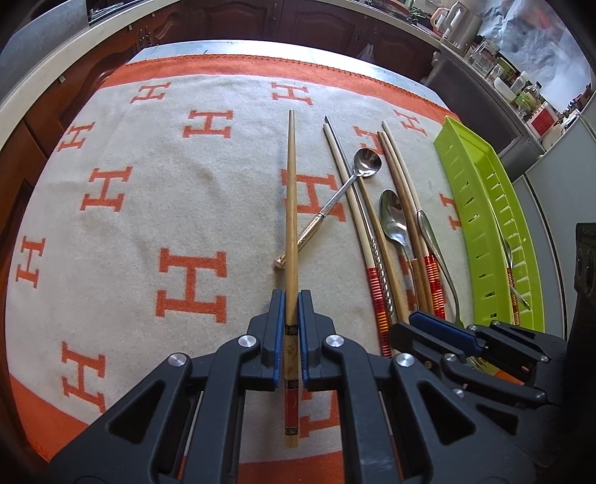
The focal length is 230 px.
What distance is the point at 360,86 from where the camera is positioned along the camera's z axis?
0.283 meters

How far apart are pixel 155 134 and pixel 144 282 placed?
0.454ft

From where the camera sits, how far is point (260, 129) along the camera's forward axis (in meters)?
0.196

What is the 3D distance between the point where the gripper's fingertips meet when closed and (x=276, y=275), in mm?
18

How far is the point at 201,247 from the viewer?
0.141 meters

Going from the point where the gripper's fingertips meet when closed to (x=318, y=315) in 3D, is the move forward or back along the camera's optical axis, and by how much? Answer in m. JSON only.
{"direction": "back", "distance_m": 0.030}

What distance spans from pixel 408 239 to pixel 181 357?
182 mm

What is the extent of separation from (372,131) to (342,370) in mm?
244

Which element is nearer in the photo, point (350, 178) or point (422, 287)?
point (422, 287)

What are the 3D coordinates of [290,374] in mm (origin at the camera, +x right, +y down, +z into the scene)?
(-1, 73, 102)

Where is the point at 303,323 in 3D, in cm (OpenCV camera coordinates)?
(0.5, 3.9, 9.3)

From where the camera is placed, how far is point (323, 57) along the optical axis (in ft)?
1.064

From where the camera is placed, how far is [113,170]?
0.149 m

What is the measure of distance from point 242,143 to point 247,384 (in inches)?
7.01

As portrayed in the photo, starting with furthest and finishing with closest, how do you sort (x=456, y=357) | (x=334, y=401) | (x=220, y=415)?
1. (x=334, y=401)
2. (x=456, y=357)
3. (x=220, y=415)

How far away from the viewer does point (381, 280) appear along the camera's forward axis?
0.152m

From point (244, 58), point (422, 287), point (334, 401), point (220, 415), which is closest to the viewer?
point (220, 415)

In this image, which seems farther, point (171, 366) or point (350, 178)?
point (350, 178)

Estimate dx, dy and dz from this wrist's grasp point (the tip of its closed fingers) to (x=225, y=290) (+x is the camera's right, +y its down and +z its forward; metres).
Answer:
(-0.040, 0.000, 0.002)

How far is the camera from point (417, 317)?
13.4 cm

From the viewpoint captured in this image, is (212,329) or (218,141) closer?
(212,329)

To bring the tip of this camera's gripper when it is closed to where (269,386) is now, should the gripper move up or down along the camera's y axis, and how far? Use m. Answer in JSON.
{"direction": "down", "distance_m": 0.019}

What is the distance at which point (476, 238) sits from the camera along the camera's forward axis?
0.578 ft

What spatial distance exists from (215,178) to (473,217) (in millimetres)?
250

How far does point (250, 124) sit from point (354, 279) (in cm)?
16.4

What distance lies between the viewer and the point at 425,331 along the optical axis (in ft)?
0.415

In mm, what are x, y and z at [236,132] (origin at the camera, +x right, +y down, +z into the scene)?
(-50, -91, 189)
